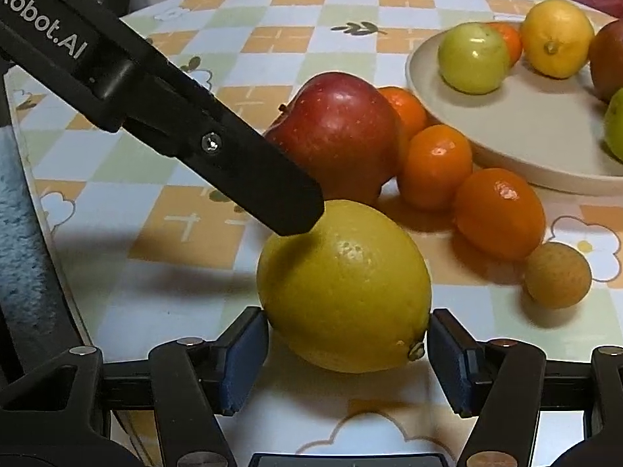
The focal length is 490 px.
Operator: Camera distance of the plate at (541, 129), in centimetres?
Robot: About 27.6cm.
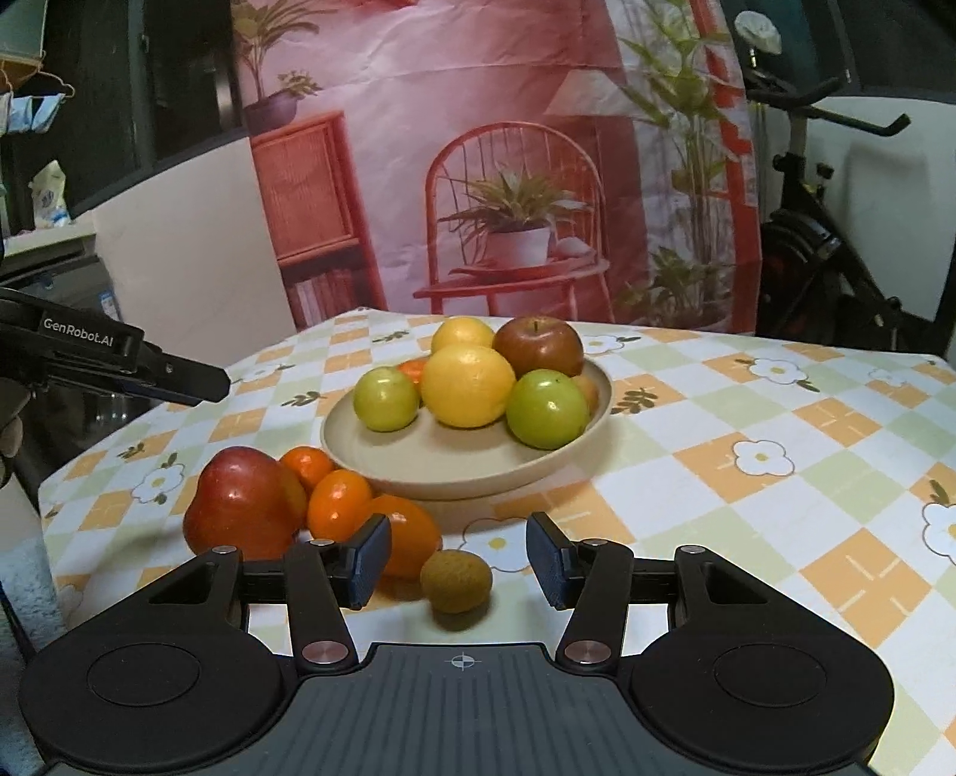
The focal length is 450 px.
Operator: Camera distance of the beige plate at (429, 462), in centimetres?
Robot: About 27.4cm.
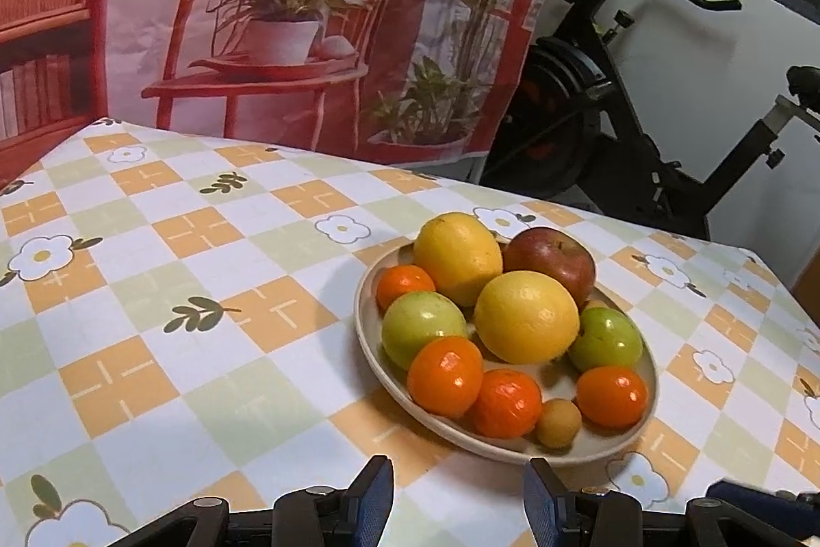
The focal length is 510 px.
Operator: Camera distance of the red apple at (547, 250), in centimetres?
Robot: About 32.6cm.
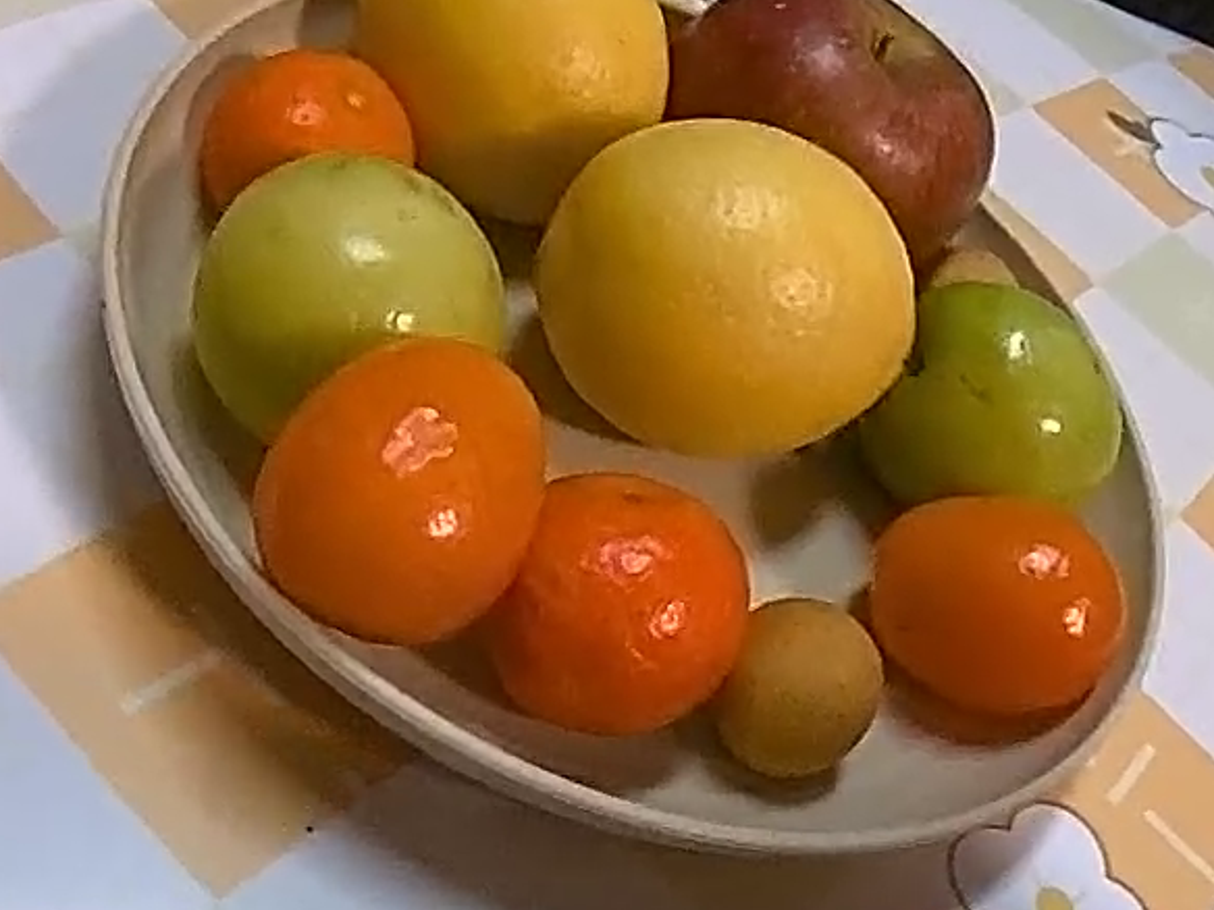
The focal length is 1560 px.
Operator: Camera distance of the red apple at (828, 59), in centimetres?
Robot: About 27.1cm.
